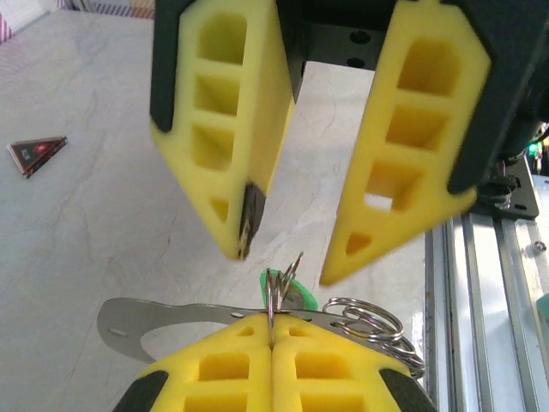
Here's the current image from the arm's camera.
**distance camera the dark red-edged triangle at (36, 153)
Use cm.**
39.3 cm from the camera.

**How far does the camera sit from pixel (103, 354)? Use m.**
It's about 0.258 m away.

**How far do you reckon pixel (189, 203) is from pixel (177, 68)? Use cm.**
About 28.6 cm apart.

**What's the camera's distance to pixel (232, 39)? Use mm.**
Estimated at 76 mm.

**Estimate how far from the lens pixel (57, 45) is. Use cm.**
57.9 cm or so.

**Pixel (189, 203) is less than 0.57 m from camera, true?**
Yep

